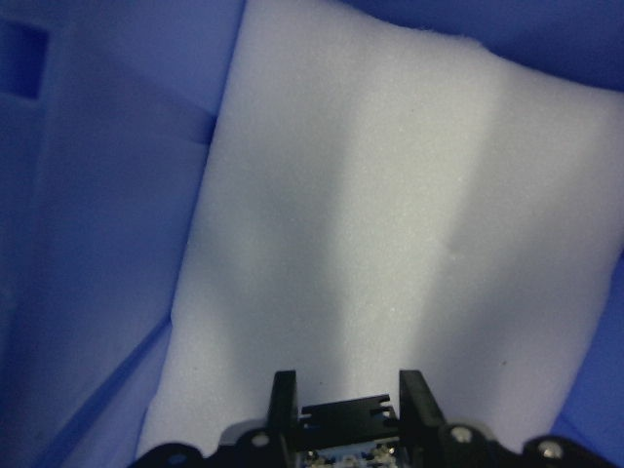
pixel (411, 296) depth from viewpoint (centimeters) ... 18.7
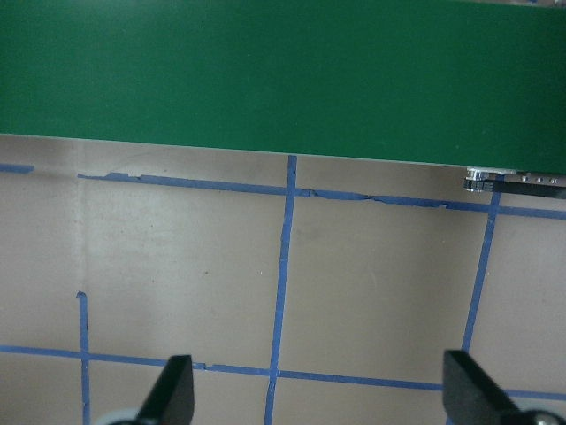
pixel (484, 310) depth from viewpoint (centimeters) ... 50.7
